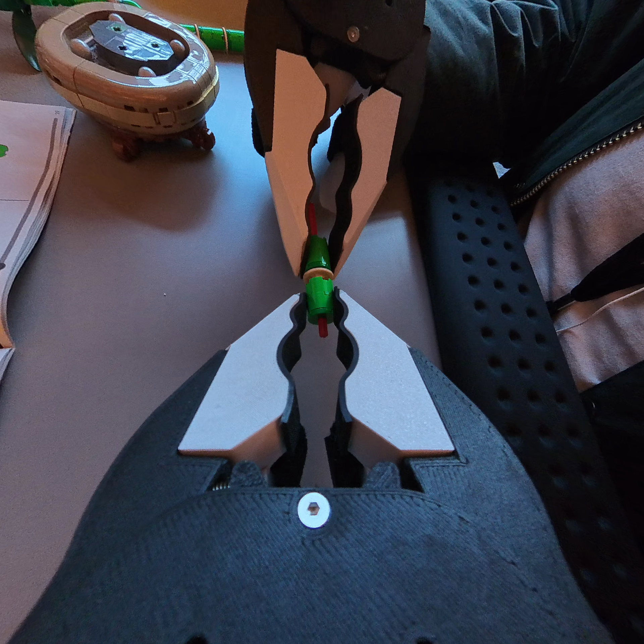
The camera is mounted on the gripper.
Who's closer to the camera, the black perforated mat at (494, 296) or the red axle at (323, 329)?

red axle

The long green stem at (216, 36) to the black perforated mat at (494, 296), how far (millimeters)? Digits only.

358

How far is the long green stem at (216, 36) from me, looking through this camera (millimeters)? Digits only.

266

